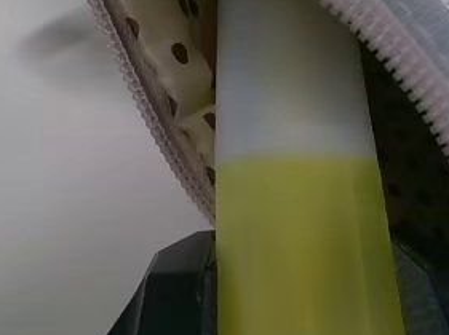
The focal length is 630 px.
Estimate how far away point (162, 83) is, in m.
0.105
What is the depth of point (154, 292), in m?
0.075
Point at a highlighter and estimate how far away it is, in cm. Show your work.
Position in the image: (296, 219)
Endpoints: (217, 180), (381, 177)
Apparent size = √((381 - 217)² + (180 - 177)²) = 164 px
Actual size ≈ 2.4 cm
Distance = focal length · actual size / apparent size = 630 · 2.4 / 164 = 9.2 cm
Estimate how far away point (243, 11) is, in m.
0.104
